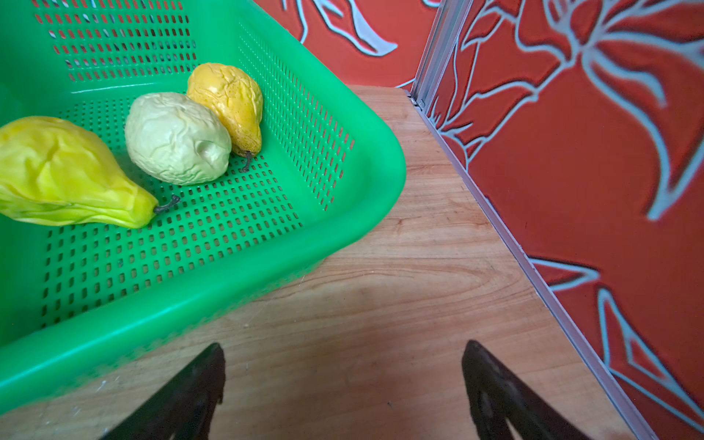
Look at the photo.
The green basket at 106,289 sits 16.7 cm from the gripper's fingertips.
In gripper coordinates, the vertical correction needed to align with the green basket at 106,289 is 2.4 cm down.
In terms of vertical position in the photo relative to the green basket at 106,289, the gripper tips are further down.
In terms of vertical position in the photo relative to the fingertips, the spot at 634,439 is further down.
